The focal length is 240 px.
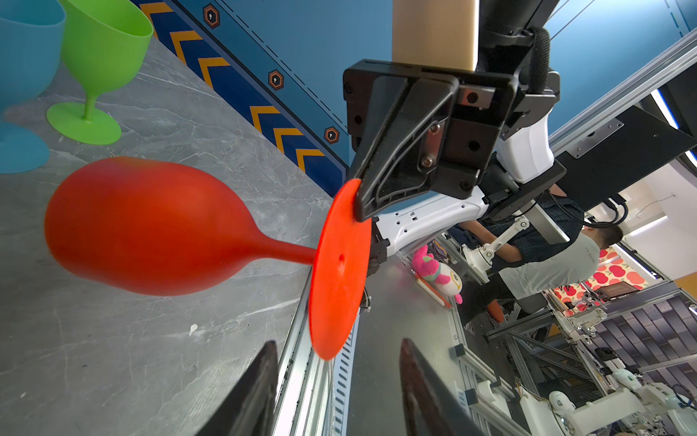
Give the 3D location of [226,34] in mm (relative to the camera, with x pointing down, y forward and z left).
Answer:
(-421, 615, 286)

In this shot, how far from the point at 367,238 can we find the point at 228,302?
0.950ft

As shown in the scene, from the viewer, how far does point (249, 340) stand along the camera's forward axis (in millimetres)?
337

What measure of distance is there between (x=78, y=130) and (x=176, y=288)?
1.201 ft

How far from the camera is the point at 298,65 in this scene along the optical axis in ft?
2.038

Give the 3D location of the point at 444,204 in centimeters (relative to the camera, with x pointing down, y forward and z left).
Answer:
(-1.6, 44.7, -19.2)

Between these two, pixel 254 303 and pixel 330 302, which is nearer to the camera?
pixel 330 302

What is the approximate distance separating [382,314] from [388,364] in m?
0.100

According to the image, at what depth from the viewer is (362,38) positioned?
0.570 meters

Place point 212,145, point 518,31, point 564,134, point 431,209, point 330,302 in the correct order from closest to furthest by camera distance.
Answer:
point 330,302
point 518,31
point 431,209
point 212,145
point 564,134

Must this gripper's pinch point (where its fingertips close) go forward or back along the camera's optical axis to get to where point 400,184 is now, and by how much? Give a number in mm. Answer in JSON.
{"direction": "forward", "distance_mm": 58}

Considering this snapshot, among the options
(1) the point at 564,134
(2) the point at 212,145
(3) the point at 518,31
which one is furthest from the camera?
(1) the point at 564,134

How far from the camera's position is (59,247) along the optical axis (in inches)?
5.31

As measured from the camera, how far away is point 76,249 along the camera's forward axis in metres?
0.131

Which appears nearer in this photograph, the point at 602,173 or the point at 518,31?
the point at 518,31

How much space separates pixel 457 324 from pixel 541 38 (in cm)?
81.5

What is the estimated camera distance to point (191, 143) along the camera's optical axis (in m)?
0.465

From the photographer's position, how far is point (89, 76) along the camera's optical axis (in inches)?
11.19

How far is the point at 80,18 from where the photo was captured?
0.242 m

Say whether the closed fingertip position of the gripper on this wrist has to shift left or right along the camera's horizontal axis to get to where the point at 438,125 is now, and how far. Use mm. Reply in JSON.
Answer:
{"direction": "right", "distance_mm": 57}

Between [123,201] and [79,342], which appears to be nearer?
[123,201]

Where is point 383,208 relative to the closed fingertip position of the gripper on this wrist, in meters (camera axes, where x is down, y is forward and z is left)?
(-0.054, 0.043, -0.025)

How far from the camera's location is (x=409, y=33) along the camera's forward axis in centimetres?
14.9

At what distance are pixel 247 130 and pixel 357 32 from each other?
0.340m

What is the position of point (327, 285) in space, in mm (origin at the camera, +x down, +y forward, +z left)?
(28, 102, 5)

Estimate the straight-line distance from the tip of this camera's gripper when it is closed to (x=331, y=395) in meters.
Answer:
0.345

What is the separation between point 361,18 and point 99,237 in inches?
24.63
